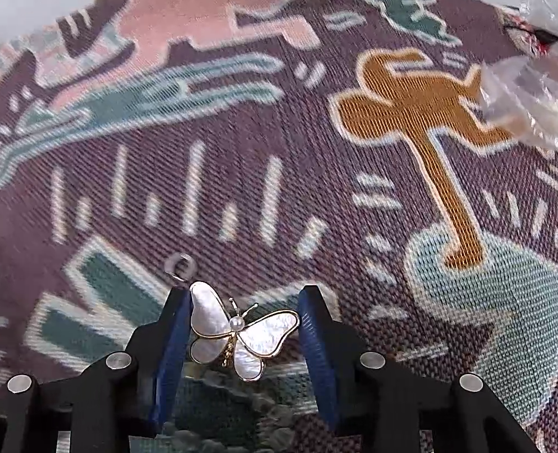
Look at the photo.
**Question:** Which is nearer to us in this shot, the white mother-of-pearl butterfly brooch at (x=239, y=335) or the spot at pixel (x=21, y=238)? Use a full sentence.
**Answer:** Between the spot at pixel (x=21, y=238) and the white mother-of-pearl butterfly brooch at (x=239, y=335), the nearer to the camera turns out to be the white mother-of-pearl butterfly brooch at (x=239, y=335).

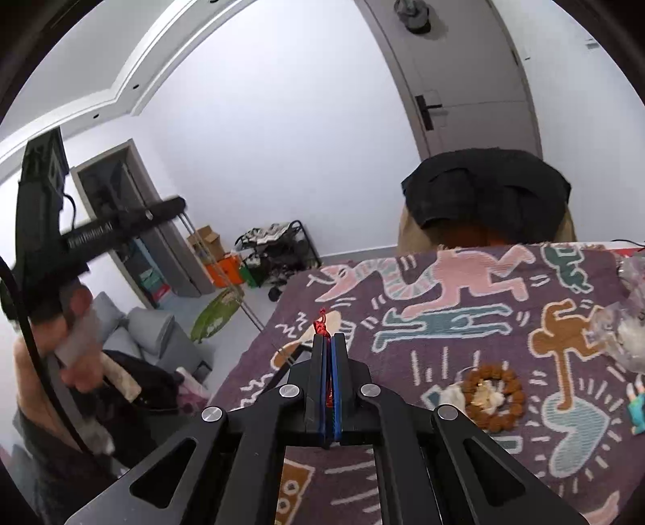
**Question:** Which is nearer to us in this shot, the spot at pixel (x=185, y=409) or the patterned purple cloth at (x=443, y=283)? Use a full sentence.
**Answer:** Between the patterned purple cloth at (x=443, y=283) and the spot at pixel (x=185, y=409), the nearer to the camera turns out to be the patterned purple cloth at (x=443, y=283).

